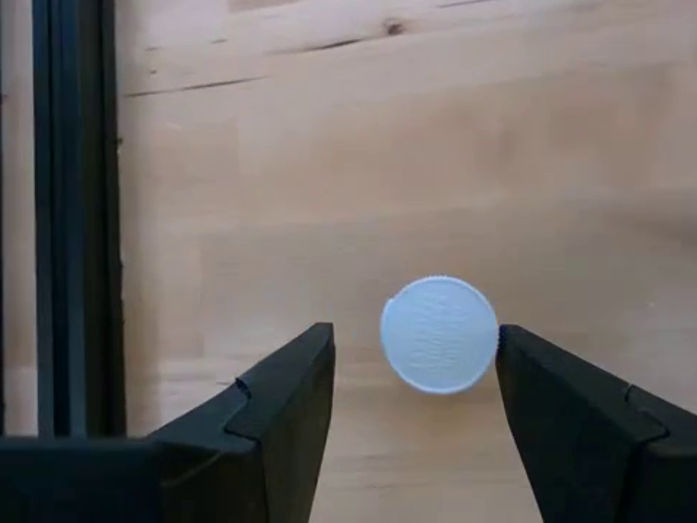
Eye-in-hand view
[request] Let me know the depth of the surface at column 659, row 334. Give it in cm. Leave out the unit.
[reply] 14.5
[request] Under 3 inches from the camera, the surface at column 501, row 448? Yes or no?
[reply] no
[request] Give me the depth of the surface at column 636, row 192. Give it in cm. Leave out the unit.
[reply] 15.0
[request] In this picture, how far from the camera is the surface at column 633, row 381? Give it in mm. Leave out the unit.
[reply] 145
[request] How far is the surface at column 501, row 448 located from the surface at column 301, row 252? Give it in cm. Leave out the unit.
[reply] 9.7
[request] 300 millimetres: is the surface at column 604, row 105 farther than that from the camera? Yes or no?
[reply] no
